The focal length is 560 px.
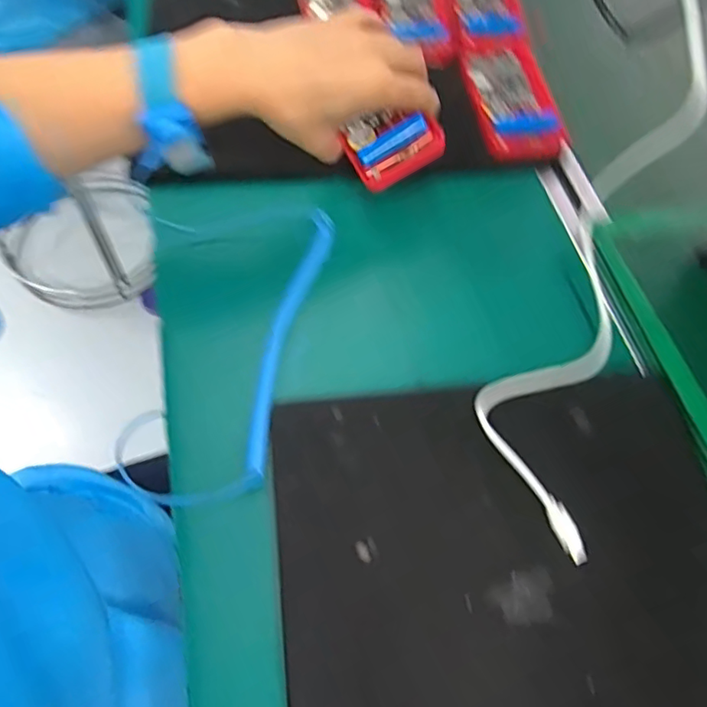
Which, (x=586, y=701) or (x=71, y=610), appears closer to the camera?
(x=71, y=610)

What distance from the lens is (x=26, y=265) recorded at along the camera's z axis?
48.67 inches

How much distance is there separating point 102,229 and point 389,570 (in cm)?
125.9

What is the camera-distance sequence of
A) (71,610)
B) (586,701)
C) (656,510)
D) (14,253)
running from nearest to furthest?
(71,610)
(586,701)
(656,510)
(14,253)

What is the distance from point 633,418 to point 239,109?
0.301 metres

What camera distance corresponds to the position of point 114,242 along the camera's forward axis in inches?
53.53

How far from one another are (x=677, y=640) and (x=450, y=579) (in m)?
0.116

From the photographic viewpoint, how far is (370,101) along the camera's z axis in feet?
1.141

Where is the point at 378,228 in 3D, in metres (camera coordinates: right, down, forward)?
(0.019, -0.098, 0.437)

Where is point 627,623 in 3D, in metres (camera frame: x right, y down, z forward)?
(0.144, 0.142, 0.294)

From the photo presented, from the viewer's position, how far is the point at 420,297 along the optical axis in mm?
454

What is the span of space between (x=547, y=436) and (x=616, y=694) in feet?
0.449

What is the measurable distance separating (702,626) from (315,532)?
0.203 metres

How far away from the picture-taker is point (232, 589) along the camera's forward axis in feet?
0.957

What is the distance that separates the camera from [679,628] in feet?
0.940

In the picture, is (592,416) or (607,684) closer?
(607,684)

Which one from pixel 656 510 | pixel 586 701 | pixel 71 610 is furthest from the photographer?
pixel 656 510

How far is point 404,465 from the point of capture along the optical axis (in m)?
0.317

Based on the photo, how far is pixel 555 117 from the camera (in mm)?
451

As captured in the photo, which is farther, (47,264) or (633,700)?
(47,264)

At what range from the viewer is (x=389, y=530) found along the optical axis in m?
0.303

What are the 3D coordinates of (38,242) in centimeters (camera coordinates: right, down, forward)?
(-69.5, -24.4, 123.4)

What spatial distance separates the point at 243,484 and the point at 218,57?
237 millimetres
